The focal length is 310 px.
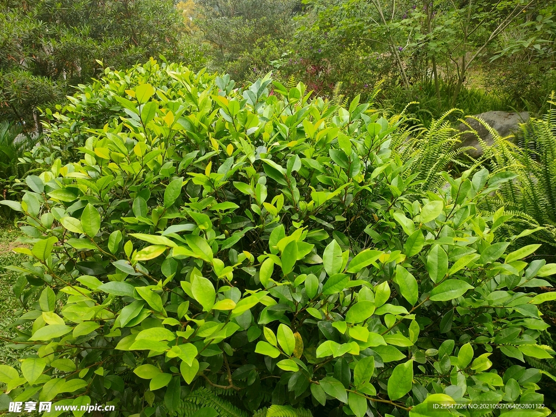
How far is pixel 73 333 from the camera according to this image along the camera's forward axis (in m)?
0.82

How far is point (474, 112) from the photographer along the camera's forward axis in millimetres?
5645

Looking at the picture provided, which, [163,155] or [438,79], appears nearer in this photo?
[163,155]

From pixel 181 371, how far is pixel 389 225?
0.84 metres

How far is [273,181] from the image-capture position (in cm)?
131

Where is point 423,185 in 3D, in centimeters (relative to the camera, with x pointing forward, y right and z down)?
(224, 106, -17)

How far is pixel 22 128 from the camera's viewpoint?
216 inches

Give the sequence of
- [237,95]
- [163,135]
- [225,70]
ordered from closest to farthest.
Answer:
1. [163,135]
2. [237,95]
3. [225,70]

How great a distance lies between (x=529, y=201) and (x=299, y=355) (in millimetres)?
2275

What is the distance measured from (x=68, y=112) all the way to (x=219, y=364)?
271 cm

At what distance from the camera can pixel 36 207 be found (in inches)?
43.9

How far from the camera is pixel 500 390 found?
2.89 feet

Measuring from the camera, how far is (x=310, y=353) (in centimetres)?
87

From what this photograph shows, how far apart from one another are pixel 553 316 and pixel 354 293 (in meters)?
1.46

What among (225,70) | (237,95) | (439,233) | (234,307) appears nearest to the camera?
(234,307)

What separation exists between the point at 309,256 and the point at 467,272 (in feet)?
1.73

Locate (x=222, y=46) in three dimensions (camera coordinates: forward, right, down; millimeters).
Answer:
(14969, -2681, -7858)

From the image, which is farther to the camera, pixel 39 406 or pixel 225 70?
pixel 225 70

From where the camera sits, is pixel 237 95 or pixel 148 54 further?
pixel 148 54

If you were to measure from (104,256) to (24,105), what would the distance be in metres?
5.81

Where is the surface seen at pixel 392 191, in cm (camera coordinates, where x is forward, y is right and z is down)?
(116, 43, -6)

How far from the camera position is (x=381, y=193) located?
1.28 m

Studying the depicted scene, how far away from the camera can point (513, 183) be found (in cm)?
239
